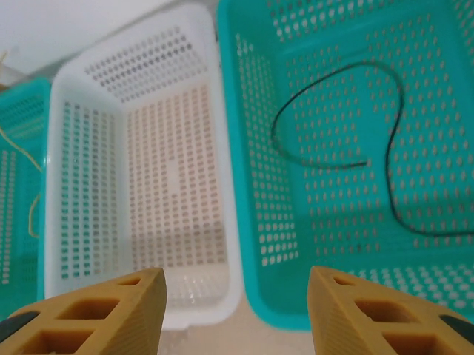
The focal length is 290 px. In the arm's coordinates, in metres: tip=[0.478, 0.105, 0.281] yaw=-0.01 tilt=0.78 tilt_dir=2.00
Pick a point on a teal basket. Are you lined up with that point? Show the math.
Teal basket: pixel (252, 148)
Spot straight below the gripper: (330, 253)
Error right in the image ≈ -0.060 m
Error up in the image ≈ 0.104 m
Image right, in the arm's axes = (cos(yaw), sin(yaw)) = (cos(-0.01), sin(-0.01)) = (1.000, -0.010)
Image up, in the arm's axes = (-sin(yaw), cos(yaw)) = (0.010, 1.000)
Move = error right × image right + error up × image up = -0.060 × (1.000, -0.010) + 0.104 × (0.010, 1.000) = (-0.059, 0.105) m
New position = tip + move = (0.478, 0.105) + (-0.059, 0.105) = (0.419, 0.210) m
Length of the move = √((-0.059)² + 0.105²) = 0.120 m
Lined up (within 0.02 m)? 0.120 ≥ 0.02, so no
